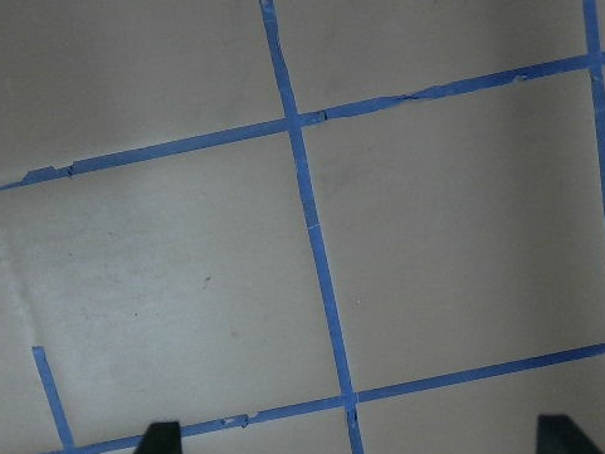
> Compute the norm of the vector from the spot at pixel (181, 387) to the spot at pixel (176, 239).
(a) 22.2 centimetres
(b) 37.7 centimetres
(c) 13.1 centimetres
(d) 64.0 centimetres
(c) 13.1 centimetres
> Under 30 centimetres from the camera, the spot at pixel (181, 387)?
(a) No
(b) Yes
(a) No
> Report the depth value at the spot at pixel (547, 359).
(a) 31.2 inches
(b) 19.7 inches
(b) 19.7 inches
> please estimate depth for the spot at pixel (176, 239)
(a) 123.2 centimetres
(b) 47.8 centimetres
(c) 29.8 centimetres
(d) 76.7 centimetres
(b) 47.8 centimetres
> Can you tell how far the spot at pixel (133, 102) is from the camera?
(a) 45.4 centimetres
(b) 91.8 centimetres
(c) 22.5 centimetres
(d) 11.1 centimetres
(a) 45.4 centimetres
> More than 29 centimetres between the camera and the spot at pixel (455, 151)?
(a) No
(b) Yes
(b) Yes
